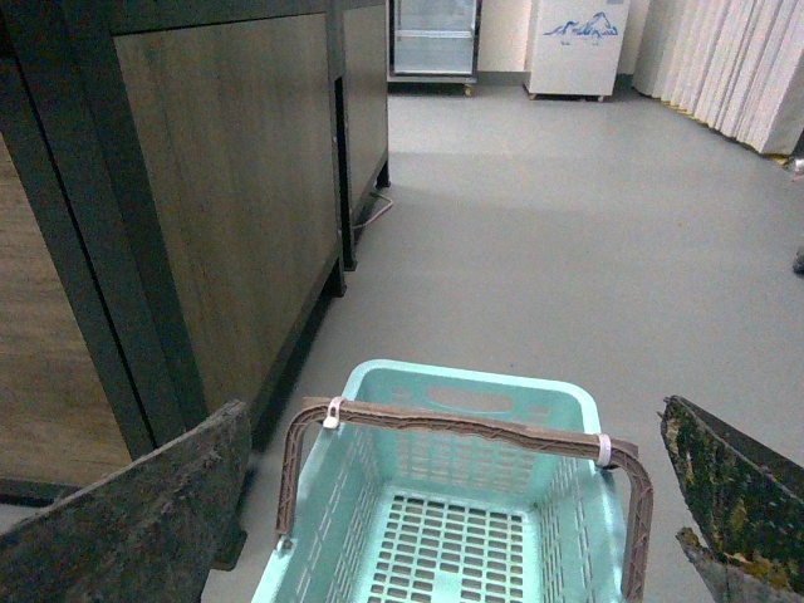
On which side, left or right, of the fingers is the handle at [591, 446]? Pretty sure it's right.
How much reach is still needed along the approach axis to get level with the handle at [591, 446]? About 18.3 cm.
